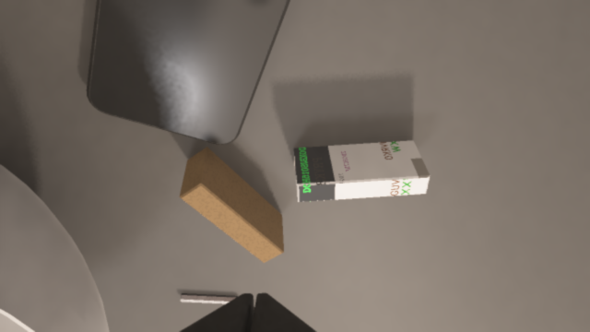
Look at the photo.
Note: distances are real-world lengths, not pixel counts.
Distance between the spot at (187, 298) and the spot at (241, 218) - 11.8 cm
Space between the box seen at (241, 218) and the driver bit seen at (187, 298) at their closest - 7.5 cm
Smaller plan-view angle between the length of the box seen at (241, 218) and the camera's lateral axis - 54°
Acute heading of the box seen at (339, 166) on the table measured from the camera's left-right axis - 2°
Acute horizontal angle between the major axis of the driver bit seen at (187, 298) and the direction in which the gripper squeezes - 11°
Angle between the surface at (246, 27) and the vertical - 90°
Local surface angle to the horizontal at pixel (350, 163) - 90°
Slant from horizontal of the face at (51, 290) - 79°
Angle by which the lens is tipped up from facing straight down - 39°
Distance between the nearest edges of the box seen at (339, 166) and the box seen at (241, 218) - 2.9 cm
